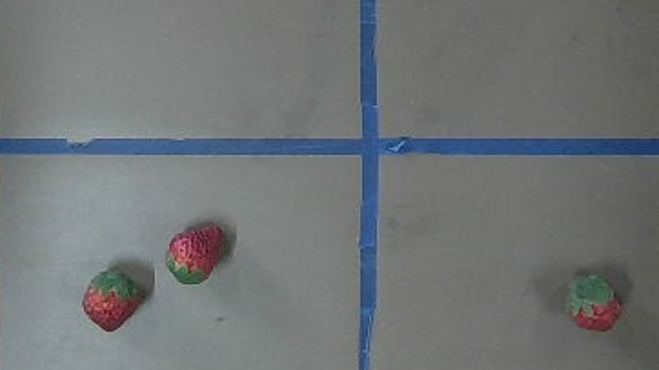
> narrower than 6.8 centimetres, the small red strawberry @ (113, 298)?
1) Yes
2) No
1
